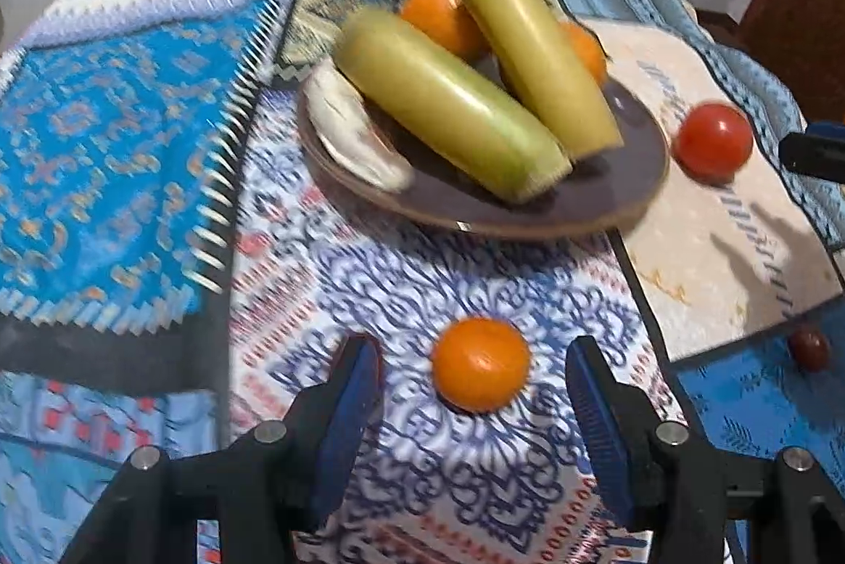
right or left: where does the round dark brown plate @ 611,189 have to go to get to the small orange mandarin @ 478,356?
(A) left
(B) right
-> (A) left
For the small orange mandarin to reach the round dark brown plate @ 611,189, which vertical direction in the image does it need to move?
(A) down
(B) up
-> (B) up
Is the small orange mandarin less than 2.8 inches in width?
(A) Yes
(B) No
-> (A) Yes
